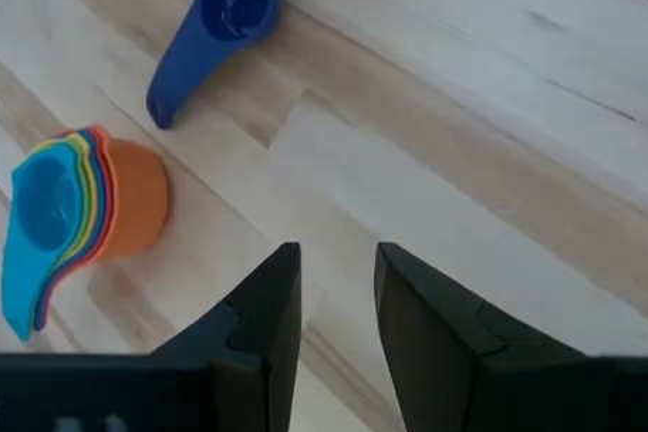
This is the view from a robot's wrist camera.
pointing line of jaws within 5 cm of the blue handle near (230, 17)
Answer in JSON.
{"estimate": false}

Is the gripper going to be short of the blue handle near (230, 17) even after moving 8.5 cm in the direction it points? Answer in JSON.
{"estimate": true}

